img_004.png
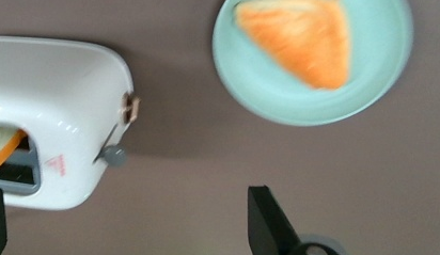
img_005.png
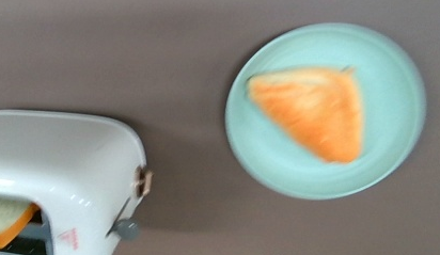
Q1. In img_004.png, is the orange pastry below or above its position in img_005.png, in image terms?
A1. Above.

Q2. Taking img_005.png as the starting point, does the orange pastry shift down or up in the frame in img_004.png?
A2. Up.

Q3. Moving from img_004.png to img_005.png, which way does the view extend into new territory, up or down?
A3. Up.

